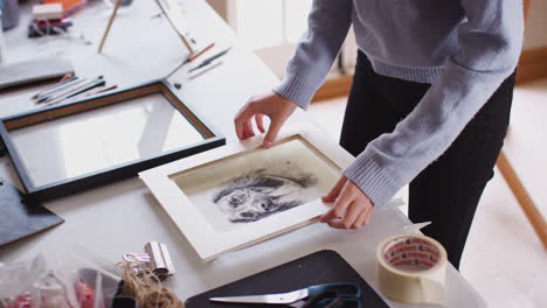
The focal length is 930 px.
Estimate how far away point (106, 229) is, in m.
1.65
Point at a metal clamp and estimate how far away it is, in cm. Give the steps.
Pixel: (154, 259)
Opposite edges: (125, 253), (173, 266)
Size in pixels = √((173 − 125)² + (266 − 253)²) = 50 px
True size ≈ 8.2 cm
Distance = focal length × true size ÷ size in pixels = 930 × 8.2 ÷ 50 = 152.5 cm
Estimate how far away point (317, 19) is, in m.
1.90
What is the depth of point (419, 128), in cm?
157.5
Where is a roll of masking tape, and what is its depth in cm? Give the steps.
Pixel: (412, 268)
Opposite edges: (380, 243), (443, 295)
Size in pixels = √((443 − 380)² + (295 − 243)²) = 82 px
True size ≈ 12.9 cm
Distance = focal length × true size ÷ size in pixels = 930 × 12.9 ÷ 82 = 146.3 cm
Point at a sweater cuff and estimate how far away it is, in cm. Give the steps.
Pixel: (372, 180)
Opposite edges: (354, 161), (389, 200)
Size in pixels = √((389 − 354)² + (200 − 161)²) = 52 px
True size ≈ 8.7 cm
Distance = focal length × true size ÷ size in pixels = 930 × 8.7 ÷ 52 = 155.6 cm
